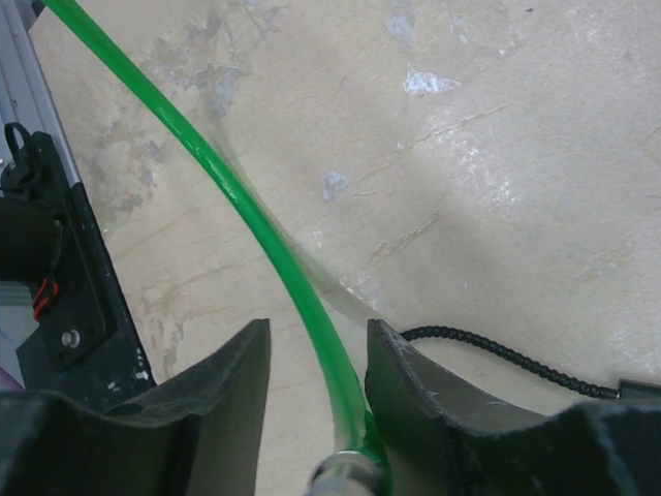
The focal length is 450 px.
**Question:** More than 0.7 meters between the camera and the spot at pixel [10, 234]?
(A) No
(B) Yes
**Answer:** (A)

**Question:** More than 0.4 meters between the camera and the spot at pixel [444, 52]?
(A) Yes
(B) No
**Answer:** (B)

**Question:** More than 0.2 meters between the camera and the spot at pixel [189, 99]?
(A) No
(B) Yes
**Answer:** (B)

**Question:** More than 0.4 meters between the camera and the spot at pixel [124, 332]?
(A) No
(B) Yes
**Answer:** (A)

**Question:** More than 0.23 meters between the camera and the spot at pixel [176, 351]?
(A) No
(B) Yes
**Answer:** (B)

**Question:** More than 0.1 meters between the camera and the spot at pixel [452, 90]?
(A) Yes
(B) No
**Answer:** (A)

